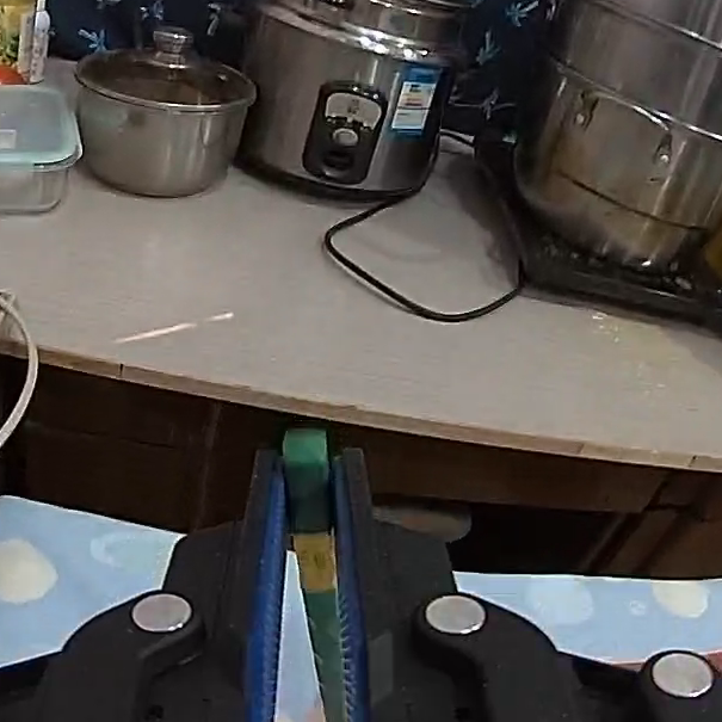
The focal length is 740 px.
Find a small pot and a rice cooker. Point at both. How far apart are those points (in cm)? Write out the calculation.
Small pot: at (164, 116), depth ≈ 67.9 cm
Rice cooker: at (350, 62), depth ≈ 70.8 cm
Gap across the image ≈ 18.9 cm
Depth gap = 70.8 - 67.9 = 2.9 cm
Straight-line distance = √(gap across the image² + depth gap²) = √(18.9² + 2.9²) = 19.1 cm
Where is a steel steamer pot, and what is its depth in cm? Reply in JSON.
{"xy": [667, 78], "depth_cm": 62.2}
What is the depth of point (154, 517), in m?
0.771
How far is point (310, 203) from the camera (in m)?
0.788
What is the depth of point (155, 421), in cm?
68.9
